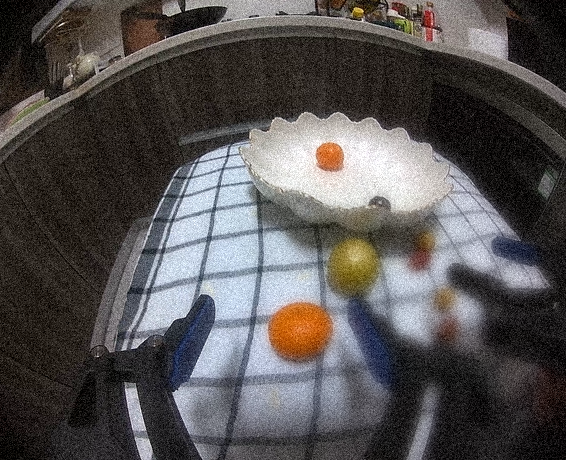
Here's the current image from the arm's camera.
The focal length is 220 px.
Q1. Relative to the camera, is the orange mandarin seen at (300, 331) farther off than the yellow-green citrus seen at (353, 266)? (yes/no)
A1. no

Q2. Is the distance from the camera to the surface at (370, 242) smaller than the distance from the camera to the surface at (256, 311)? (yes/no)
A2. no

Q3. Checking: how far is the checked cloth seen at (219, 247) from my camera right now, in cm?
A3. 23.6 centimetres

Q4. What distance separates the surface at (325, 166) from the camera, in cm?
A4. 31.6 centimetres

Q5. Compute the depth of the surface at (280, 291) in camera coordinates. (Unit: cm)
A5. 19.7 centimetres

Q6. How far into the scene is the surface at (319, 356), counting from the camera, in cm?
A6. 15.3 centimetres

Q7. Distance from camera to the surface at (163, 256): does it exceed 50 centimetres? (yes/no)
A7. no

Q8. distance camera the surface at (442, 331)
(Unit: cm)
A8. 13.8 centimetres

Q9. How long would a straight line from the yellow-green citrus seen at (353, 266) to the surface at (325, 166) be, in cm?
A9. 20.1 centimetres

